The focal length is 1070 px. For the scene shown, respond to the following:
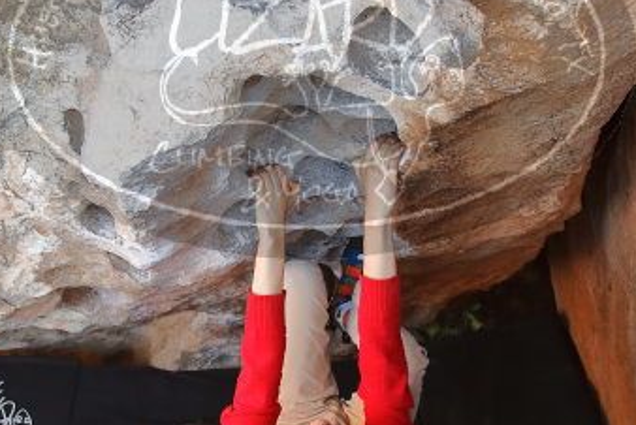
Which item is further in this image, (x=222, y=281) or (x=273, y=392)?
(x=222, y=281)

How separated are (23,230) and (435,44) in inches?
36.8

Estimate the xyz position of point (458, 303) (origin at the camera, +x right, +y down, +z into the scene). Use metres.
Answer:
(0.40, 0.26, 3.06)

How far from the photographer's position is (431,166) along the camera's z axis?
2.02 metres

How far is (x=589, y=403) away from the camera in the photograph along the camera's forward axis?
2.76m

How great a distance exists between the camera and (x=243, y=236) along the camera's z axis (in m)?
2.19

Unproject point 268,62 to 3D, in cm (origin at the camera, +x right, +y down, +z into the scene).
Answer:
(-8, -22, 162)

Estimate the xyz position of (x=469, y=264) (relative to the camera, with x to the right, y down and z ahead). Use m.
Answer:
(0.38, 0.13, 2.67)

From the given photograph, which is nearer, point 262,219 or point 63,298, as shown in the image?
point 262,219

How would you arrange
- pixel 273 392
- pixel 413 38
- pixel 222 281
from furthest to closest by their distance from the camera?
1. pixel 222 281
2. pixel 273 392
3. pixel 413 38

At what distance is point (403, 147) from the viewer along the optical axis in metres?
1.95

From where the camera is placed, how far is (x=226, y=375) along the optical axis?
2.78m

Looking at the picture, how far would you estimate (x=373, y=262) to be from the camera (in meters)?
1.92

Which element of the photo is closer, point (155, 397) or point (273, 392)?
point (273, 392)

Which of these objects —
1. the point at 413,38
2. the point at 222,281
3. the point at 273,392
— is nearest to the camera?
the point at 413,38

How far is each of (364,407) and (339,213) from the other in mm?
394

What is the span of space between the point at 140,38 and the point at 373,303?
2.05 ft

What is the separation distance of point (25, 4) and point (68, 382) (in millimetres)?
1459

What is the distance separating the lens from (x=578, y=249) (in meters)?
2.79

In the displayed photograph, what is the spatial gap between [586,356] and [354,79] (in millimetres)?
1472

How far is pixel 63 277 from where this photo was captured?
89.9 inches

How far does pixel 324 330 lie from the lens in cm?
224

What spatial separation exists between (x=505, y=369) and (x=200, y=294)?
0.88 metres
